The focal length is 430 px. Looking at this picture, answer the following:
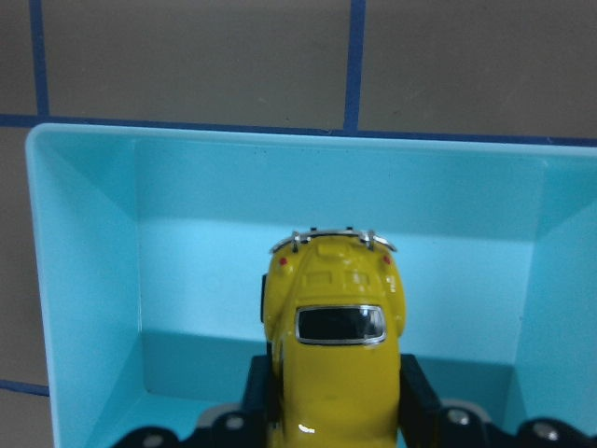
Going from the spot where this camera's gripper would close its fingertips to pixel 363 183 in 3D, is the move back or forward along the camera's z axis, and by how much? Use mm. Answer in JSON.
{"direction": "forward", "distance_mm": 149}

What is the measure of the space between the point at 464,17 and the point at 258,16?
0.450 ft

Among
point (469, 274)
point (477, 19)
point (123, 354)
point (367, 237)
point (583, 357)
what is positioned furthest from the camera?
point (123, 354)

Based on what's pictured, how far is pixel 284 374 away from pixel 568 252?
22.1cm

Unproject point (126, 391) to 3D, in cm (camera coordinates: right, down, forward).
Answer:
(-13.9, 13.3, 34.6)

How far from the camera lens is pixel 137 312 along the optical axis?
35.2 centimetres

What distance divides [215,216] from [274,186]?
0.05 metres

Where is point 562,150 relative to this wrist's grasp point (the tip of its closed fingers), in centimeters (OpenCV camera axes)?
(11.9, -9.5, 5.5)

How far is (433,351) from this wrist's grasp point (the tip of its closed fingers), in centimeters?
19.4

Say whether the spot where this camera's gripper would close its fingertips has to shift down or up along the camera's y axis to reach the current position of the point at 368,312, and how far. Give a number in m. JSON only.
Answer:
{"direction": "up", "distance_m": 0.033}

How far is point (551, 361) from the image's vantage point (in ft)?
0.91

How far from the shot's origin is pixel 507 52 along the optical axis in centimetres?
28.3

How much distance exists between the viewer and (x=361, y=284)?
0.13m

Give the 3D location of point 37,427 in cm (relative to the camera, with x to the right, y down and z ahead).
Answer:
(-24.2, 18.8, 39.8)

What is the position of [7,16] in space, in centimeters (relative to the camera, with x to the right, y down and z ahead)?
(-22.0, -15.8, 32.4)

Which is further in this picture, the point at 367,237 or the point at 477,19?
the point at 477,19

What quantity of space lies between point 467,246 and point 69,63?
32.4 cm

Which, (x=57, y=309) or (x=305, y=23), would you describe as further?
(x=305, y=23)

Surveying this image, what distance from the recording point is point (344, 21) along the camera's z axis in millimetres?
293

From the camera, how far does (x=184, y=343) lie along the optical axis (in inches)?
13.96

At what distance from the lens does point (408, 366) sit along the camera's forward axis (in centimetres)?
13.5

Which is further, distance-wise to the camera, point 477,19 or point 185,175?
point 185,175

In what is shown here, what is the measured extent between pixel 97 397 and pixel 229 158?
19.7cm

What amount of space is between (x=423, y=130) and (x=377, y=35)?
0.07m

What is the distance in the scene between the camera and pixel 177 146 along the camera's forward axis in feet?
1.06

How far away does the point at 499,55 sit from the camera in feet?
0.93

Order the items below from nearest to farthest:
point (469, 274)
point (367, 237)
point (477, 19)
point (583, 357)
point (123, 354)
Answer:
point (367, 237), point (583, 357), point (477, 19), point (469, 274), point (123, 354)
